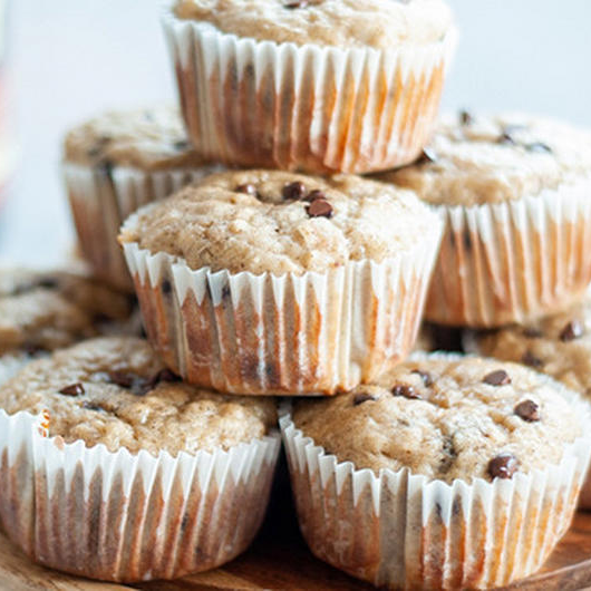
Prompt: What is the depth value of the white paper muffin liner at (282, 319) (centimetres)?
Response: Roughly 40.8 centimeters

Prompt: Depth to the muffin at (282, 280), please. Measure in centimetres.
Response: Roughly 40.3 centimeters

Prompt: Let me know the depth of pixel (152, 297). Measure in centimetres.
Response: Roughly 42.4 centimeters

